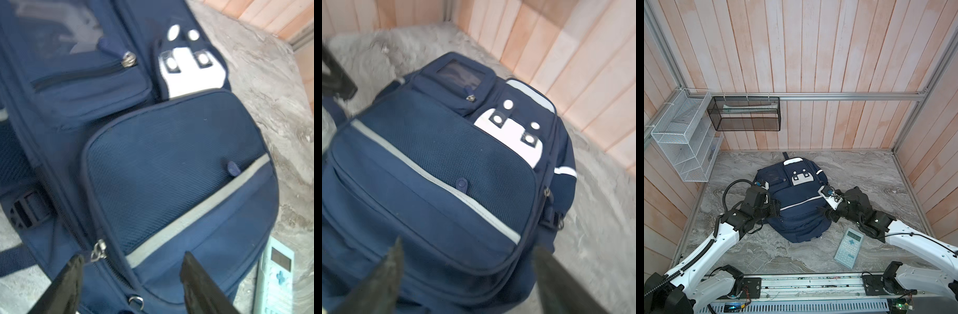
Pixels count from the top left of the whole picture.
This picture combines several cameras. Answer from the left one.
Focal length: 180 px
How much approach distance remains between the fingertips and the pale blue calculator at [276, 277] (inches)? About 5.2 in.
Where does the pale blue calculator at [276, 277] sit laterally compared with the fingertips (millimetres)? Right by 266 mm.
